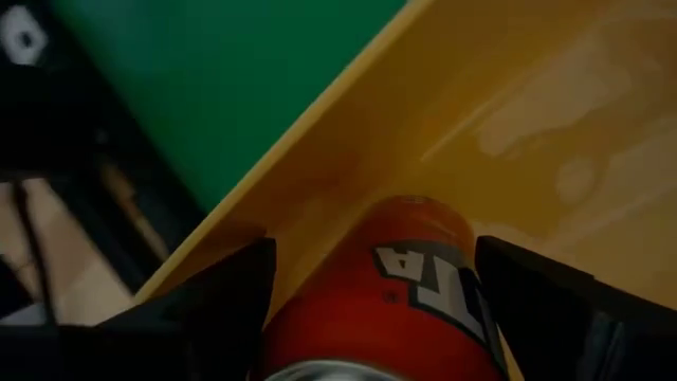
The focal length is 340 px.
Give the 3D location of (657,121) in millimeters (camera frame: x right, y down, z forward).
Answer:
(139, -32, 149)

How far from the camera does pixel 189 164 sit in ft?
0.68

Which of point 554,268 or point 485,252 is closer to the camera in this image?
point 554,268

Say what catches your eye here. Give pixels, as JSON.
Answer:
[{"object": "red-orange can", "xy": [397, 302]}]

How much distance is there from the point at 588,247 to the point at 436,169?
8.3 cm

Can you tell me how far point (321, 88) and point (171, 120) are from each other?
9.6 cm

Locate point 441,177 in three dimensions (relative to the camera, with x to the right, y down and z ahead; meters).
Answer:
(0.052, -0.008, 0.177)

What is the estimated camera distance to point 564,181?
0.16 metres

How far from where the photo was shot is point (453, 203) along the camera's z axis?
0.584 ft

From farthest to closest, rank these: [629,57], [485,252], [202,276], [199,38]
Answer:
[199,38] > [629,57] > [485,252] > [202,276]

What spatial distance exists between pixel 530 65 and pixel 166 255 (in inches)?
8.93

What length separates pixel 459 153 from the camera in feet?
0.57

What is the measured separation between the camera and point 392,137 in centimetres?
16.7

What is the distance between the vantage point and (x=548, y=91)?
0.515ft

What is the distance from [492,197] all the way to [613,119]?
62 mm

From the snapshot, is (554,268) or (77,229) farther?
(77,229)

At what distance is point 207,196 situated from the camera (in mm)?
210

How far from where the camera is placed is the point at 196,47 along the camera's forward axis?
192 millimetres
